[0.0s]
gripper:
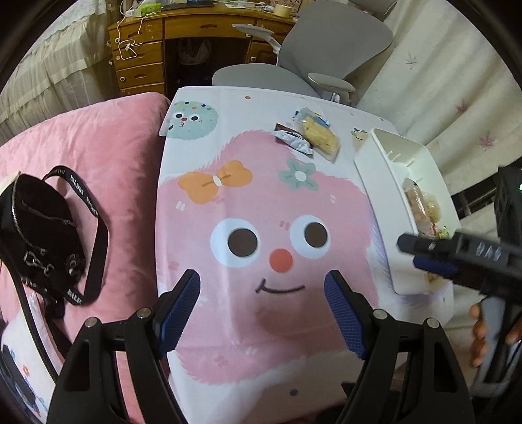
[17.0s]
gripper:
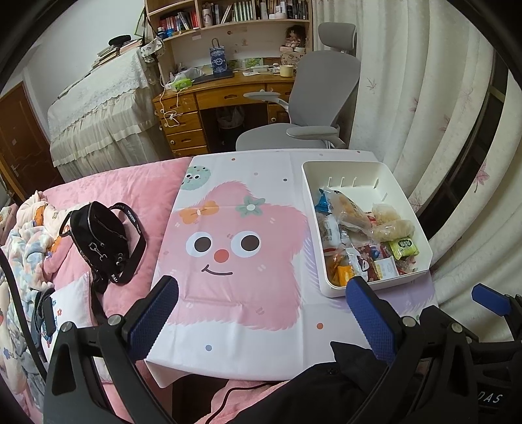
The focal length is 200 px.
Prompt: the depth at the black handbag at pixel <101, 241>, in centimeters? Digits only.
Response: 50.1

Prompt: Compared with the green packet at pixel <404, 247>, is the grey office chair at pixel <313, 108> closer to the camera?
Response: No.

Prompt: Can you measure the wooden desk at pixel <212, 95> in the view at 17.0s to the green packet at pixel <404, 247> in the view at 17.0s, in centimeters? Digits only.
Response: 139.1

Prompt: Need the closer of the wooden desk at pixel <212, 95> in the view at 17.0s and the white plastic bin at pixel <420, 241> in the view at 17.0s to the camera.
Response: white plastic bin

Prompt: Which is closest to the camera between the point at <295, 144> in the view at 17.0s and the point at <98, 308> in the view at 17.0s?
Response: point at <98, 308> in the view at 17.0s

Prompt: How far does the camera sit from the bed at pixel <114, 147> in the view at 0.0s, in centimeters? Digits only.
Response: 40.6

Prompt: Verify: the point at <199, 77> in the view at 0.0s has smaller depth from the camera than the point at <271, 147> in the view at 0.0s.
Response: No.

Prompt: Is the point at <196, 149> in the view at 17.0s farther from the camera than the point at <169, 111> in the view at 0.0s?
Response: Yes.

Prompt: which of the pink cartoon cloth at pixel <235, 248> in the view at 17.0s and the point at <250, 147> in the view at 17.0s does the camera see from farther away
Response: point at <250, 147> in the view at 17.0s

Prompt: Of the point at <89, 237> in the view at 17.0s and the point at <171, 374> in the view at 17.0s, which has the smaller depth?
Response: point at <171, 374> in the view at 17.0s

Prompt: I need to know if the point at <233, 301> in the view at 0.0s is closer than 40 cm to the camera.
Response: Yes.

